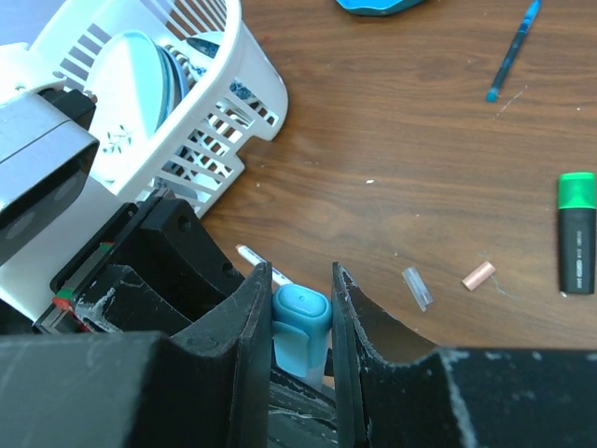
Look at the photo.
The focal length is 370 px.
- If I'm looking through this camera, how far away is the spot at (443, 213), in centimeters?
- Close to 37.5 centimeters.
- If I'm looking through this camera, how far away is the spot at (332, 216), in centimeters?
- Close to 42.9 centimeters.
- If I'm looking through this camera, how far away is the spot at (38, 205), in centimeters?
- Close to 10.9 centimeters.
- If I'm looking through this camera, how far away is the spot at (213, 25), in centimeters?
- Close to 51.2 centimeters.
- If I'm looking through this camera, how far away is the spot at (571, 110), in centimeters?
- Close to 34.4 centimeters.
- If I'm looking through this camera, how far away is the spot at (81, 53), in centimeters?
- Close to 53.2 centimeters.
